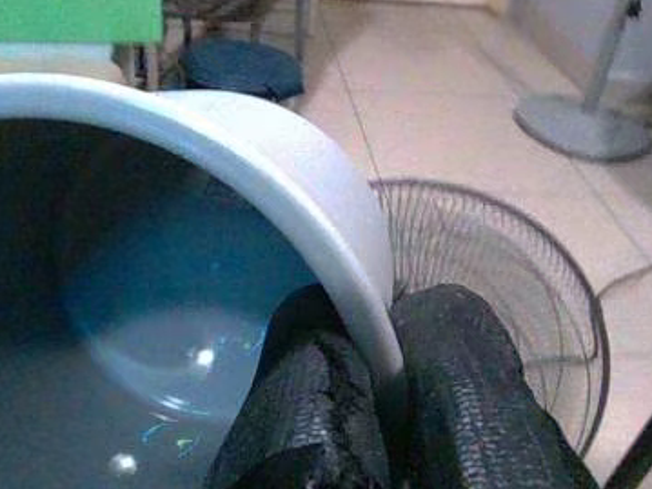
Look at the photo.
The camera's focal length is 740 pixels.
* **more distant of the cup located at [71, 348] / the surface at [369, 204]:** cup located at [71, 348]
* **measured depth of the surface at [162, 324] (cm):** 14.5
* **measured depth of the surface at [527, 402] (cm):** 6.9
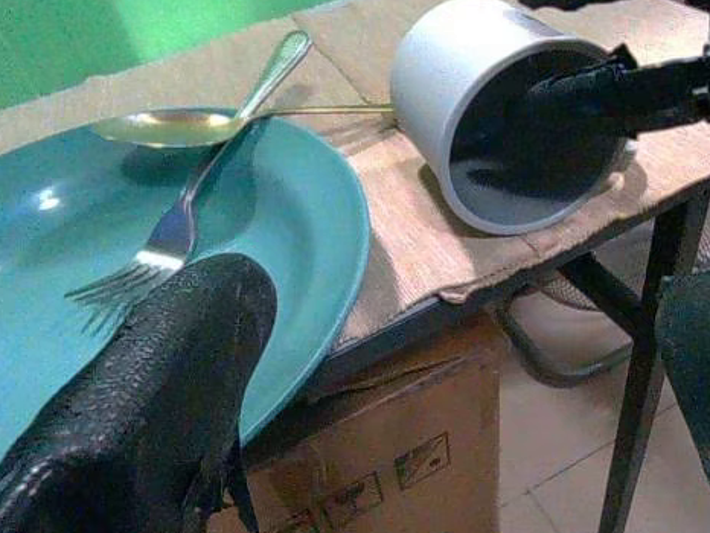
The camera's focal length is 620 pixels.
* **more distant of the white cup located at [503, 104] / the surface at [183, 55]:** surface at [183, 55]
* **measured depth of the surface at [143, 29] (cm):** 45.8
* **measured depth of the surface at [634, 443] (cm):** 60.2
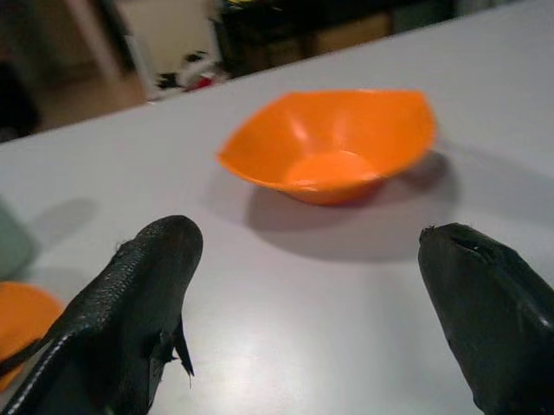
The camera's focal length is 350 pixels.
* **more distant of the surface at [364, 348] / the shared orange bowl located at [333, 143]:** shared orange bowl located at [333, 143]
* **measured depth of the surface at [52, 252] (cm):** 33.9
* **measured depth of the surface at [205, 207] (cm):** 34.6
